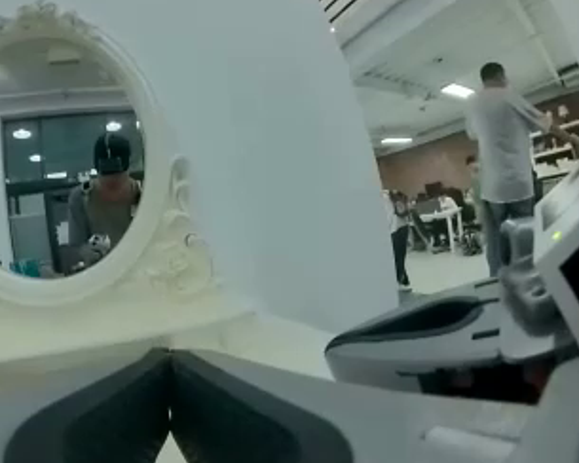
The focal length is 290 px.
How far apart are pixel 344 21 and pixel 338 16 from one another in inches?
17.07

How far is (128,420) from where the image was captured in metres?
0.07

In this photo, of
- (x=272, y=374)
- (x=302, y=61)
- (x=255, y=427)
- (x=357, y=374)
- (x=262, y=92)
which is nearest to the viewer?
(x=255, y=427)

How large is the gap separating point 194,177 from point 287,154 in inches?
10.86

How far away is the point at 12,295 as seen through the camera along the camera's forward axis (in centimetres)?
33.8

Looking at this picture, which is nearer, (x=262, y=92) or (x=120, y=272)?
(x=120, y=272)

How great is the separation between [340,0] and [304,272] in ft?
12.52

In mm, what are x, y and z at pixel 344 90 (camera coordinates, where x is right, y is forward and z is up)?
(208, 964, 464)

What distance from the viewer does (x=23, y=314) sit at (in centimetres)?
35.0

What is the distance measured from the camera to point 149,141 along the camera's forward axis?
0.53 m

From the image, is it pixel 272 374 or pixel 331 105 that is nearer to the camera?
pixel 272 374

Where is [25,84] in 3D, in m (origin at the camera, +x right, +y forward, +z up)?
(-0.511, 0.374, 0.316)

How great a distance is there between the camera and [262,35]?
2.505 ft

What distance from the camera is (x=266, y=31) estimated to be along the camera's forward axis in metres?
0.78

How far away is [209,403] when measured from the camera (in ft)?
0.27

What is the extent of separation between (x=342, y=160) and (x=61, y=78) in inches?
30.95

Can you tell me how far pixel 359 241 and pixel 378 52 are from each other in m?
2.85

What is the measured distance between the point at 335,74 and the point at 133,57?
672 mm

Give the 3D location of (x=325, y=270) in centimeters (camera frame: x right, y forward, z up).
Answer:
(9.7, 80.5, -10.2)

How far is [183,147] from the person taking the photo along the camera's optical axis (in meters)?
0.57

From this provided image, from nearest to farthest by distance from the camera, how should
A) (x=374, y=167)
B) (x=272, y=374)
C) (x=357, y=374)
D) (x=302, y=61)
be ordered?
(x=272, y=374)
(x=357, y=374)
(x=302, y=61)
(x=374, y=167)

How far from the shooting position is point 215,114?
0.63 meters

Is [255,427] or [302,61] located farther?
[302,61]
